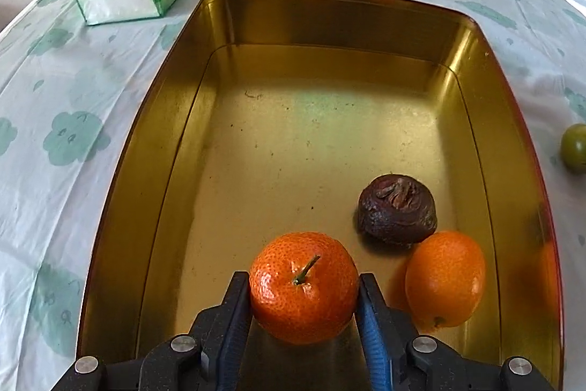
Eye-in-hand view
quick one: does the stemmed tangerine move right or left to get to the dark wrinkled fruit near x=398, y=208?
right
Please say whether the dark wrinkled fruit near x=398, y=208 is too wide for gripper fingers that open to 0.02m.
yep
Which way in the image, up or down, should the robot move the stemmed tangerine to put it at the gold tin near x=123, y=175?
up
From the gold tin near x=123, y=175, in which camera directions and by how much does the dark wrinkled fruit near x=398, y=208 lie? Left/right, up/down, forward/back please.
0.112m right; 0.014m down; 0.023m forward
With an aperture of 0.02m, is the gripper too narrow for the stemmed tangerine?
yep
